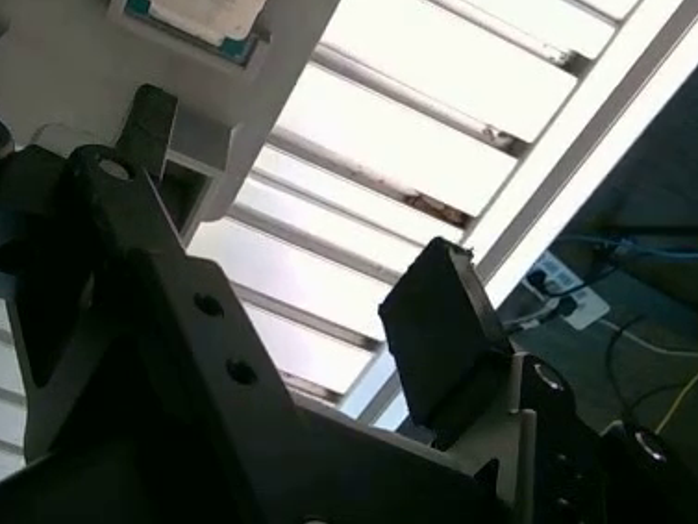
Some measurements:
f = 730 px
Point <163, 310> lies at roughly 8.0 cm from the camera.
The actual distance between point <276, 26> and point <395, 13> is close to 4.5 cm.
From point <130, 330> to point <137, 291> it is 0.5 cm.
